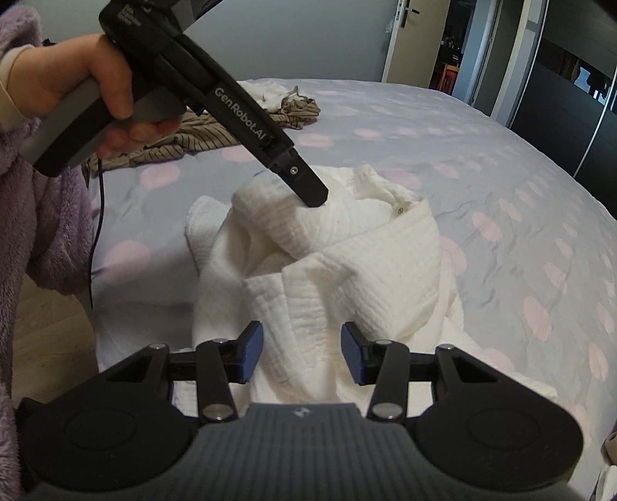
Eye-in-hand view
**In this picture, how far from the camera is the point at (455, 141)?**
23.8 inches

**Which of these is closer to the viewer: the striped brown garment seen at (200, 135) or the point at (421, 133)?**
the striped brown garment seen at (200, 135)

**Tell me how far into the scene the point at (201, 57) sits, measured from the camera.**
4.4 inches

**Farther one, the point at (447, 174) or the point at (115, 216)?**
the point at (447, 174)

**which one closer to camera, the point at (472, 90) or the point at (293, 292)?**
the point at (293, 292)

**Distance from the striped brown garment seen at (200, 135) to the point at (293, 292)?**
13.9 inches

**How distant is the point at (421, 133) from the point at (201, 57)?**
23.8 inches

